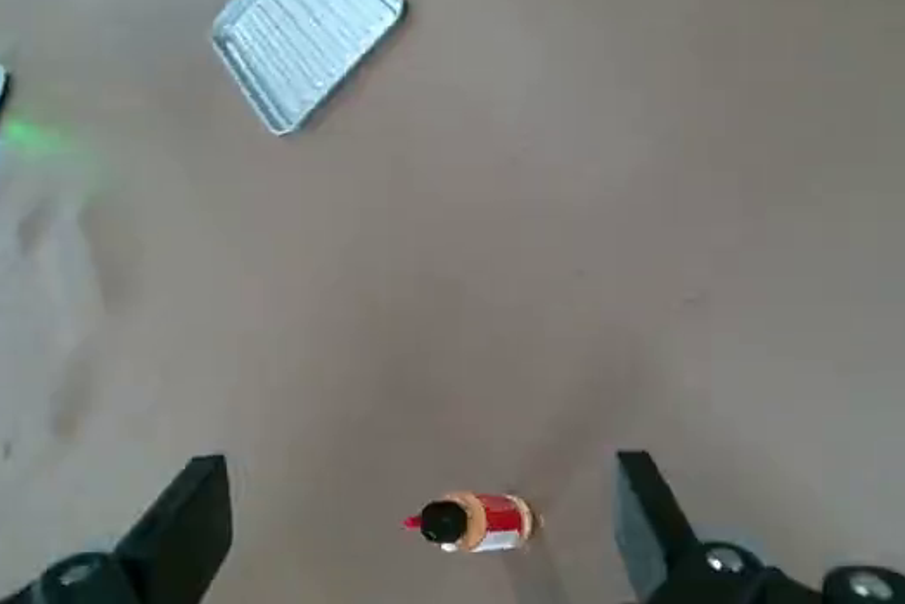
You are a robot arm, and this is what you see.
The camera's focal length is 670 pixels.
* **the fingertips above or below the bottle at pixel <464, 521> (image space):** above
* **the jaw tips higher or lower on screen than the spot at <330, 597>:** higher
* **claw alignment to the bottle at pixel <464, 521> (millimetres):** 8 right / 139 down
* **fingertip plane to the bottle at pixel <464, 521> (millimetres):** 207
